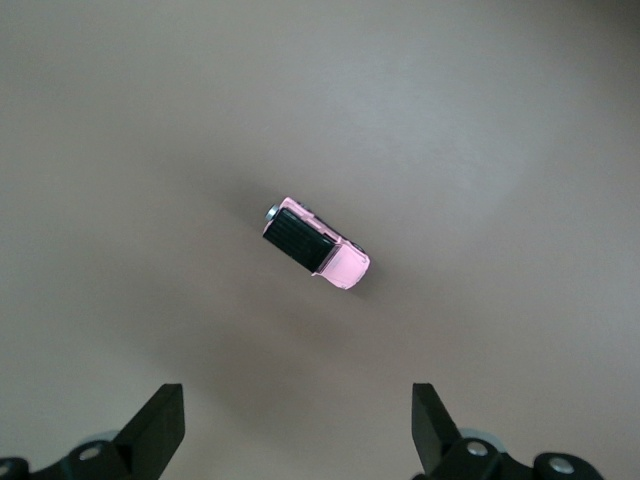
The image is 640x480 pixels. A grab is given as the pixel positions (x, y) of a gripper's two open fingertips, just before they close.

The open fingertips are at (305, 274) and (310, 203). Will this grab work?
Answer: Yes

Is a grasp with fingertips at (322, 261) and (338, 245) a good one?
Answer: No

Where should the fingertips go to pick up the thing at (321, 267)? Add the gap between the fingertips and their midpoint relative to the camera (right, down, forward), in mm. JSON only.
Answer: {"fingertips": [[295, 269], [339, 217]], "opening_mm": 82, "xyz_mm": [-7, -1, 455]}

